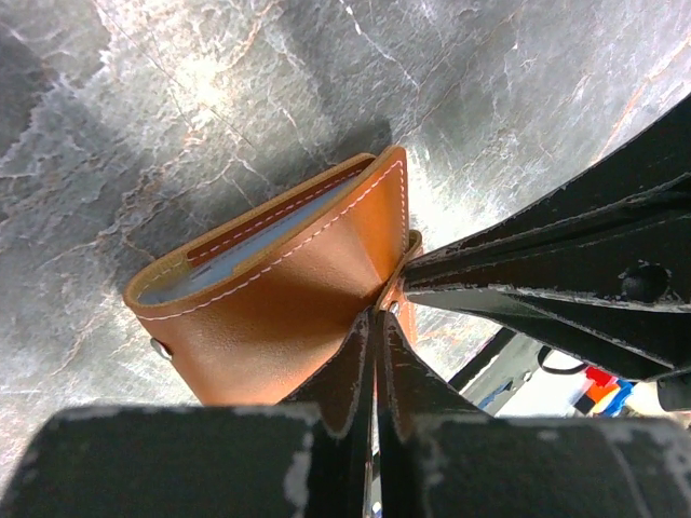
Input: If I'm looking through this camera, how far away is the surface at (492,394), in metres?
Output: about 0.359 metres
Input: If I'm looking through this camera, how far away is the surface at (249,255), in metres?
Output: about 0.112 metres
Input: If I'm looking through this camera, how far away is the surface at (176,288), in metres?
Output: about 0.107 metres
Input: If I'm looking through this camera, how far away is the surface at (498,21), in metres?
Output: about 0.135 metres
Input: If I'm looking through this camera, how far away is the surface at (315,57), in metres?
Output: about 0.106 metres
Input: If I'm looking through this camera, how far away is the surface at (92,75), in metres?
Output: about 0.082 metres
